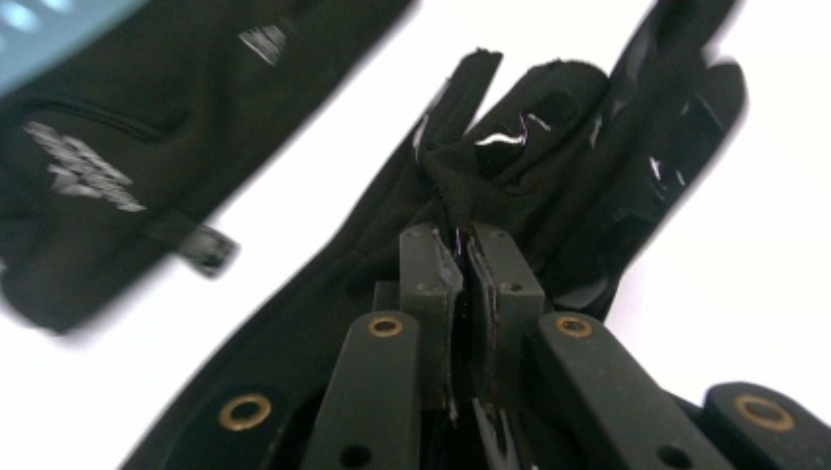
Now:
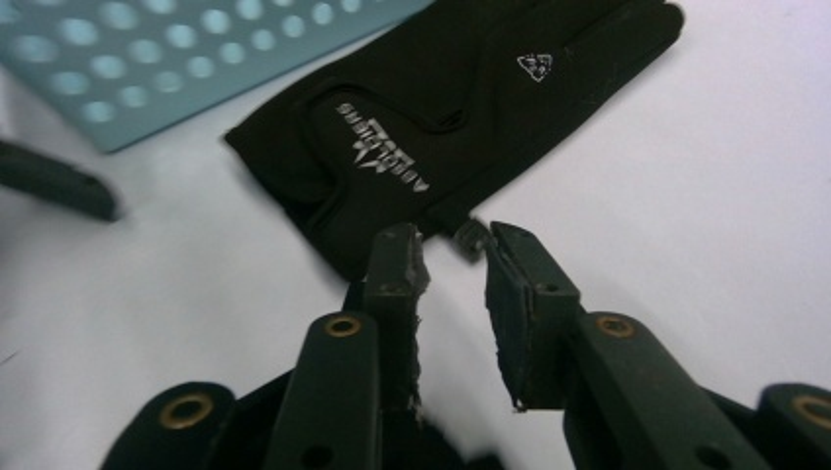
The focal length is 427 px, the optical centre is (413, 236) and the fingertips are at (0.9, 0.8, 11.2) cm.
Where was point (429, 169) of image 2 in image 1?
[144, 183]
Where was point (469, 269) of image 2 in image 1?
[210, 282]
